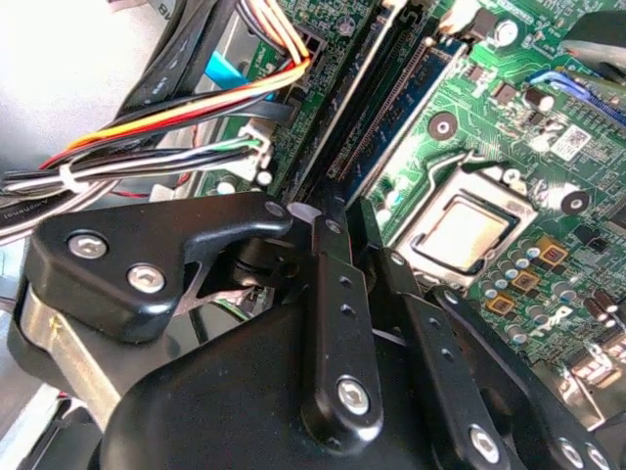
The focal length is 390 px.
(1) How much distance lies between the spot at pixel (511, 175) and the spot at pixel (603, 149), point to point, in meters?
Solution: About 0.039 m, straight-line.
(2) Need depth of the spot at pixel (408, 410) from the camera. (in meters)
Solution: It's about 0.077 m away.
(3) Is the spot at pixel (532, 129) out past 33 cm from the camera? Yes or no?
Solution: no
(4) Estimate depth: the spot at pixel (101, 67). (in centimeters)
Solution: About 16.5 cm from the camera.
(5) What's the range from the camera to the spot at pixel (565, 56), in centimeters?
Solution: 14.4 cm from the camera.
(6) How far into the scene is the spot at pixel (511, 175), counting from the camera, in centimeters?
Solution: 16.7 cm or so.
